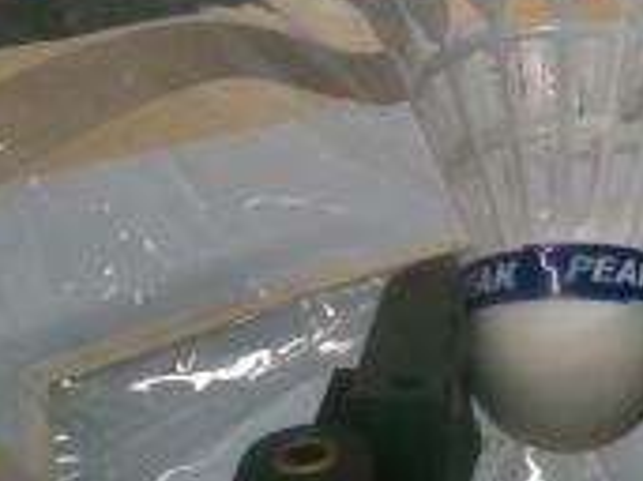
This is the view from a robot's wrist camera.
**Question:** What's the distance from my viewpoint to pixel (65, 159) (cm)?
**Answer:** 39.7

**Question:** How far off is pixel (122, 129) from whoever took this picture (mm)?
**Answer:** 407

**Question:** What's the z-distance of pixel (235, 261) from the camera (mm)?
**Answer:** 370

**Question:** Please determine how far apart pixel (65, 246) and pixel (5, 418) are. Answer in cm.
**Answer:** 10.6

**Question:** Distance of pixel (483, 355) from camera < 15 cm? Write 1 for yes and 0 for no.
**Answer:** 1

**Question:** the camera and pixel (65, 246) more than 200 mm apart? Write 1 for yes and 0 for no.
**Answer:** 1

